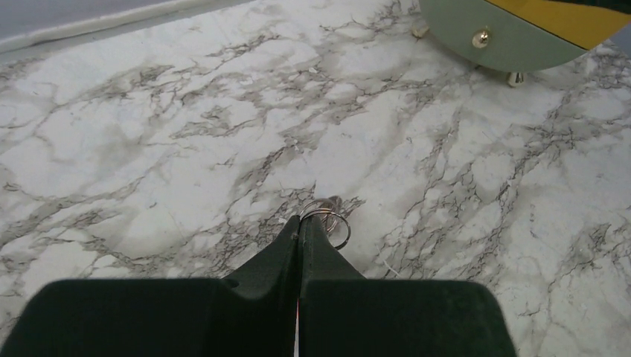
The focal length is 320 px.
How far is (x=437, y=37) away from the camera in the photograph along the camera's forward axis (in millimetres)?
438

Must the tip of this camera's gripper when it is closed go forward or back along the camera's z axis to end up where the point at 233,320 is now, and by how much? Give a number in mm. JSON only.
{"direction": "back", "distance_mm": 111}

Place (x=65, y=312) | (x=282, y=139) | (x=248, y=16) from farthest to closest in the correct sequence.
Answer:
(x=248, y=16) → (x=282, y=139) → (x=65, y=312)

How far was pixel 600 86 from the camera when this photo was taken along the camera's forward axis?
48.9cm

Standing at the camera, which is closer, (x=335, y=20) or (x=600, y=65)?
(x=335, y=20)

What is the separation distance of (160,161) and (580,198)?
1.631 ft

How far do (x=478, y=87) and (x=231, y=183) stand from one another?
36.0 centimetres

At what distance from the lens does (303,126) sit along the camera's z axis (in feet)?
1.240

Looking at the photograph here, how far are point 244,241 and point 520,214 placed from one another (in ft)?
1.032

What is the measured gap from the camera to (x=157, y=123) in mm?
351

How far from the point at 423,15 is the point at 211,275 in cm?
41.0

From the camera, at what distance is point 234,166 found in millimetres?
344

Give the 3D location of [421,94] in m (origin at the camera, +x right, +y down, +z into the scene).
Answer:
(0.137, -0.118, 0.427)

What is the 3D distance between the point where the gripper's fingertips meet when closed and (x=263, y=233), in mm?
179

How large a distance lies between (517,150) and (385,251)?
0.234 meters

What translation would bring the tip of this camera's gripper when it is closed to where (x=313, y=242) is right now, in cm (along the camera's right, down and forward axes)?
(0.6, 0.1, -4.3)

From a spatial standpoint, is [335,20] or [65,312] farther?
[335,20]

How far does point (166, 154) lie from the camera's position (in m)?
0.337

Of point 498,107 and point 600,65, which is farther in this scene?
point 600,65

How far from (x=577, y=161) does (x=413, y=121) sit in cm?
22.8

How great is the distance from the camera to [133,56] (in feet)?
1.253

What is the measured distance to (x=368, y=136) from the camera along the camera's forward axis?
0.386 m

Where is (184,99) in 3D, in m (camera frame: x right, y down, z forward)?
(-0.154, -0.096, 0.368)

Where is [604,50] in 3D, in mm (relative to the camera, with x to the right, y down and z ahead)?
(474, -219, 528)

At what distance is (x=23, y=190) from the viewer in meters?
0.301

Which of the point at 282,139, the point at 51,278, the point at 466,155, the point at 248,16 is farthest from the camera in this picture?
the point at 248,16

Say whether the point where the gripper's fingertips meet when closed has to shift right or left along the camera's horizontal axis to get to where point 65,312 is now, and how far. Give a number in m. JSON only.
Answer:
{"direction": "left", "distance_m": 0.017}
